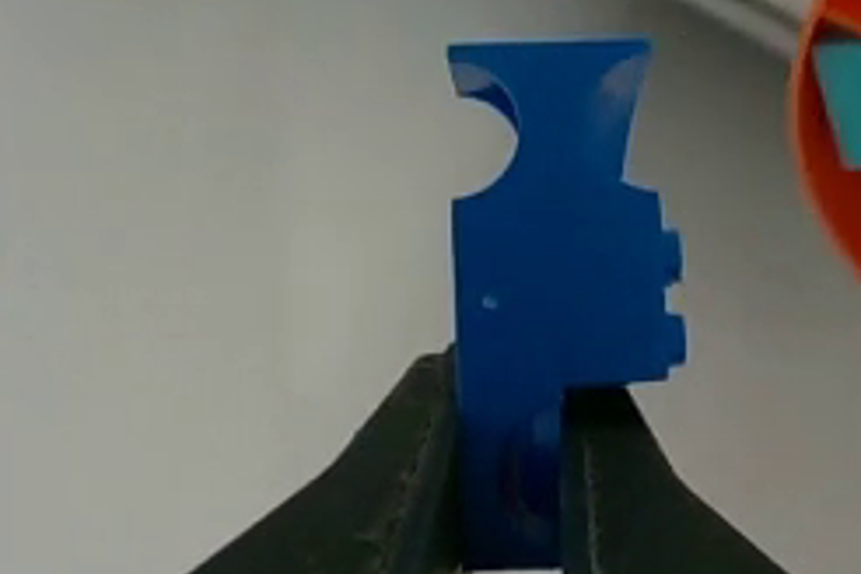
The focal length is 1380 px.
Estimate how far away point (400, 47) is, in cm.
43.4
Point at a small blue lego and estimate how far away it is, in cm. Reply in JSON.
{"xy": [561, 253], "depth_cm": 13.1}
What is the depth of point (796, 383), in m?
0.422
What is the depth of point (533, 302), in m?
0.131
